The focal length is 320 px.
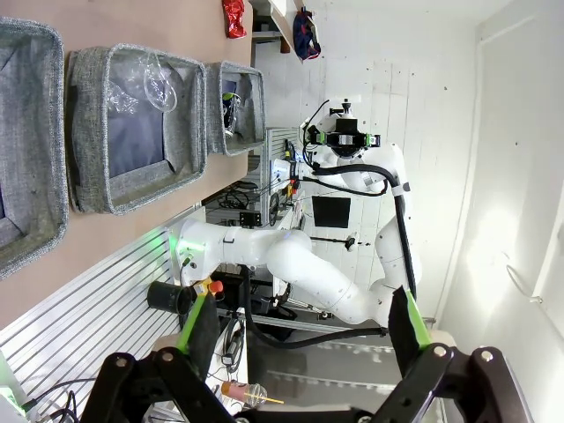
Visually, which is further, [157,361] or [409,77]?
[409,77]

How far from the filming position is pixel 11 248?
25.1 cm

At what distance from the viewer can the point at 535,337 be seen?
5.368ft

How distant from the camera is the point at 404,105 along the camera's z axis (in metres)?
3.242

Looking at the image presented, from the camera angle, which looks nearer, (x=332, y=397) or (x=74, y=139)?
(x=74, y=139)

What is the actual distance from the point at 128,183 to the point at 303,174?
1.814 meters

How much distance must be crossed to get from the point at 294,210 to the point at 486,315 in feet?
6.643

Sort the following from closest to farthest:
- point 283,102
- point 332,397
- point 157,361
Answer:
point 157,361 → point 332,397 → point 283,102

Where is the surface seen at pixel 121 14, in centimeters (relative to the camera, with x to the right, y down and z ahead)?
(-25.9, -32.0, 38.8)

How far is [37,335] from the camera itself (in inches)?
16.69

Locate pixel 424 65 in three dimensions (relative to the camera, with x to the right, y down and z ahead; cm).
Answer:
(155.6, -168.1, 307.1)

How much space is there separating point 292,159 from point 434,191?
197.9 centimetres

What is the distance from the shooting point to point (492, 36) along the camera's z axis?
2499 mm

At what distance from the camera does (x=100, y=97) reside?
310mm

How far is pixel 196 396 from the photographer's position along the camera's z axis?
82mm

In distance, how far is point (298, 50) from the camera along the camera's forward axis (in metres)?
2.518

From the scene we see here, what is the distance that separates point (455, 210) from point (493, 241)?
0.853 metres

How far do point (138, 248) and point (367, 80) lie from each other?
3.265 metres

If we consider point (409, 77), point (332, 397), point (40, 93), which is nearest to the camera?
point (40, 93)

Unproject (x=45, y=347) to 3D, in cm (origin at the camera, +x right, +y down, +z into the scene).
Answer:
(-44.6, 24.5, 44.0)

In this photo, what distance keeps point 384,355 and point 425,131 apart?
2572mm

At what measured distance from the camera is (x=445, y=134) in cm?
318.4

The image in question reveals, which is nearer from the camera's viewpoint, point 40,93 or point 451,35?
point 40,93
